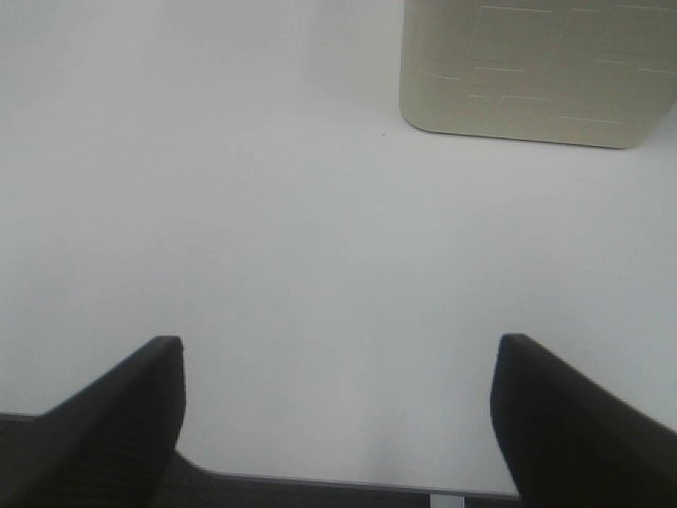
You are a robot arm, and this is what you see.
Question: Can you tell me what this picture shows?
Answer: A mostly bare white surface with a beige, round-cornered container partly in view at the top right and two dark gripper fingers reaching in from the bottom.

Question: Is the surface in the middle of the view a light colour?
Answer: Yes, it's white or pale grey.

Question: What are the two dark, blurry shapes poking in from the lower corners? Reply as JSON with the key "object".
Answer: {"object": "gripper fingers"}

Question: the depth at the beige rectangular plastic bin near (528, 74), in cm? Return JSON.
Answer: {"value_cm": 39.1}

